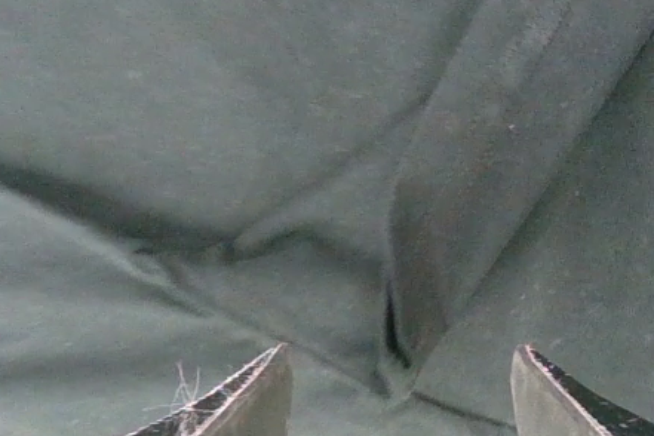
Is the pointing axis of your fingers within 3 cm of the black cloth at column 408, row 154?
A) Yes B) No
A

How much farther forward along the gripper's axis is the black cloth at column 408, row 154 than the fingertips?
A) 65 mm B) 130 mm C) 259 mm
A

